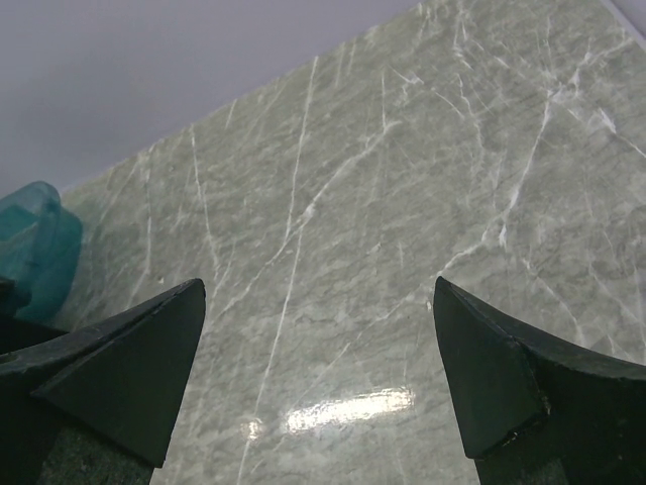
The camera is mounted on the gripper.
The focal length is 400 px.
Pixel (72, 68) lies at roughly 570 millimetres from the camera.
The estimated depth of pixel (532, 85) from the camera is 412 millimetres.
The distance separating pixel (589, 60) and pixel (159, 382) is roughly 474 millimetres.
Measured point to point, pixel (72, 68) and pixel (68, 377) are 657 millimetres apart.
